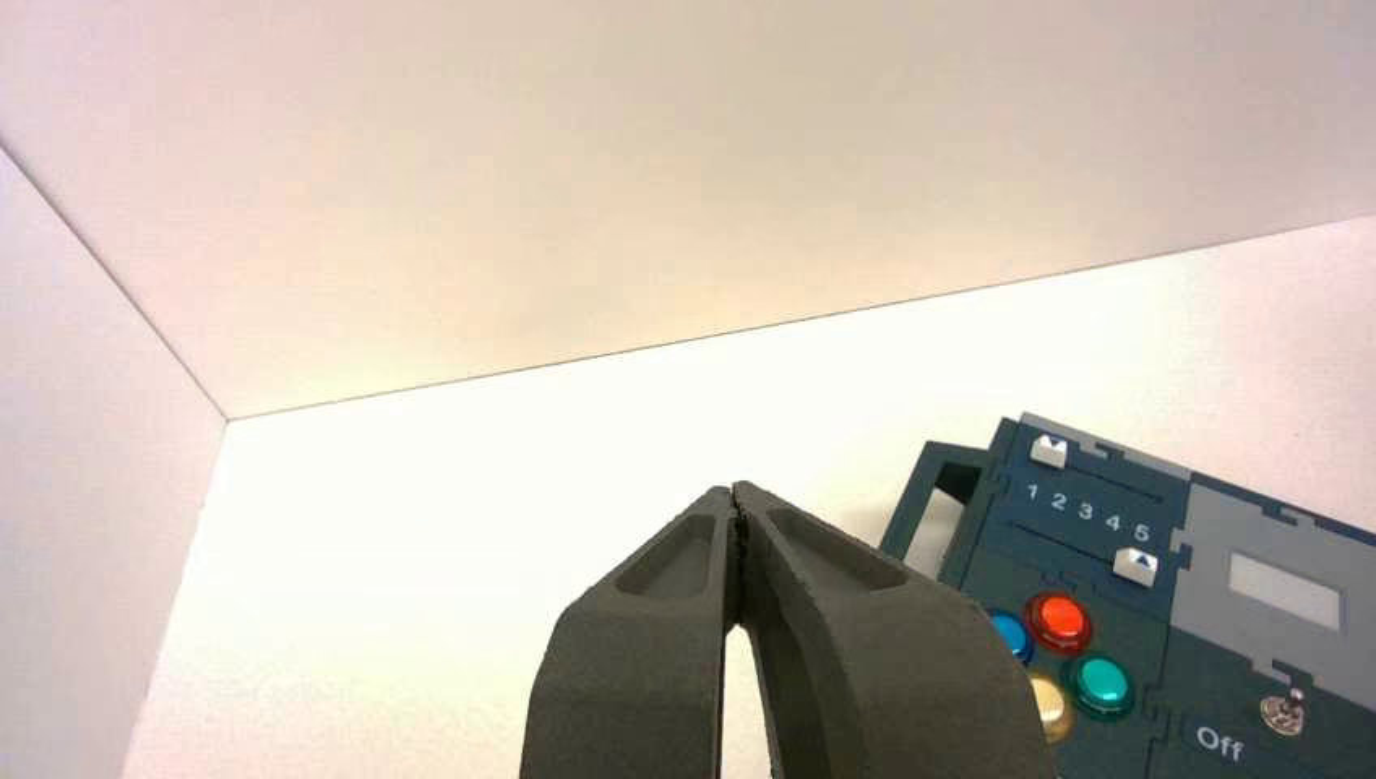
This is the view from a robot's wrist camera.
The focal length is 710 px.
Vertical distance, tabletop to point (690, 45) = 250 millimetres.
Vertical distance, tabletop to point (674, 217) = 126 millimetres.
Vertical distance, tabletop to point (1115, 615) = 86 millimetres.
